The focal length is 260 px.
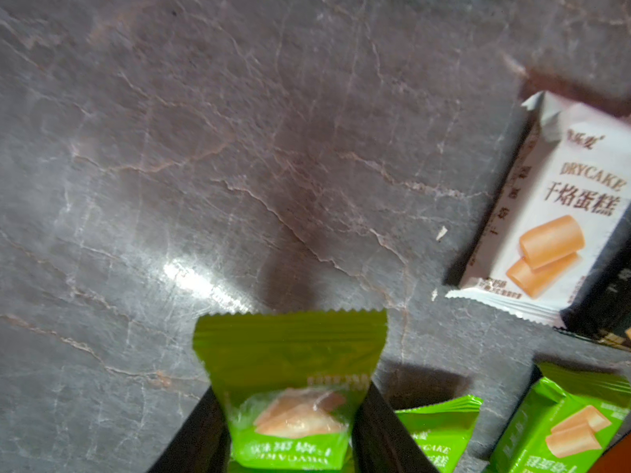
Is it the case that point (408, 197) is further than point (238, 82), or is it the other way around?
point (408, 197)

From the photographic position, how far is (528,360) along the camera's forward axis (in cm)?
15.4

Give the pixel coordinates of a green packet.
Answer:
(288, 351)

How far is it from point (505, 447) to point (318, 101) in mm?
202

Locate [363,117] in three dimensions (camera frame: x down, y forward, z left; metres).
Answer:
(-0.044, 0.106, -0.018)

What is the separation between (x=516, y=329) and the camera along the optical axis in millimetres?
146

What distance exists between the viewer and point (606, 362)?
161 millimetres

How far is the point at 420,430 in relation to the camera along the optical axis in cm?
13.7

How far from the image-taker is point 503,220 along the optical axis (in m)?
0.12

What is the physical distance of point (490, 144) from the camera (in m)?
0.12

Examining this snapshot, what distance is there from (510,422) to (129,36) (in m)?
0.26

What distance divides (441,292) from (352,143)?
0.08 metres

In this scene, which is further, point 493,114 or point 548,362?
point 548,362

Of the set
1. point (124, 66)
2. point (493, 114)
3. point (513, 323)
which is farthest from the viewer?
point (513, 323)

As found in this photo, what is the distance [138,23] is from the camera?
0.09 metres

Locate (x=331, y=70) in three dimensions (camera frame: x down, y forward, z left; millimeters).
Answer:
(-58, 100, -5)

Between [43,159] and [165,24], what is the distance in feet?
0.23

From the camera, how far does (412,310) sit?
0.443 feet
